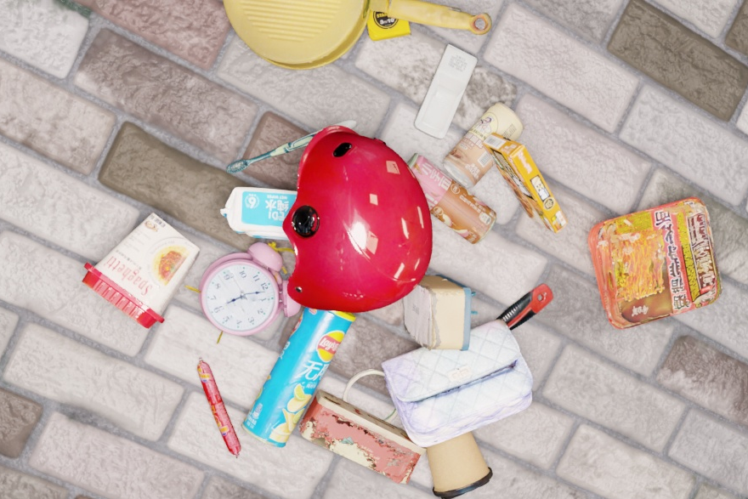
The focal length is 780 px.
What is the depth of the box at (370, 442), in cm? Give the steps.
Edge pixels: (306, 410), (415, 464)
True span across the line of sight ≈ 17.1 cm
Span in pixels = √((415 − 306)² + (464 − 410)²) = 122 px
Distance = focal length × true span / span in pixels = 780 × 17.1 / 122 = 109.3 cm
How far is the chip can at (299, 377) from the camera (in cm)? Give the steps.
Edge pixels: (333, 311), (263, 441)
True span across the line of sight ≈ 20.7 cm
Span in pixels = √((333 − 263)² + (441 − 311)²) = 148 px
Distance = focal length × true span / span in pixels = 780 × 20.7 / 148 = 109.1 cm
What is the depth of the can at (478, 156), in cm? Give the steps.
Edge pixels: (513, 111), (452, 177)
True span across the line of sight ≈ 12.8 cm
Span in pixels = √((513 − 452)² + (177 − 111)²) = 90 px
Distance = focal length × true span / span in pixels = 780 × 12.8 / 90 = 110.9 cm
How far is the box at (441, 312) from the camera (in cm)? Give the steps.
Edge pixels: (436, 275), (436, 349)
True span across the line of sight ≈ 10.0 cm
Span in pixels = 349 − 275 = 74 px
Distance = focal length × true span / span in pixels = 780 × 10.0 / 74 = 105.4 cm
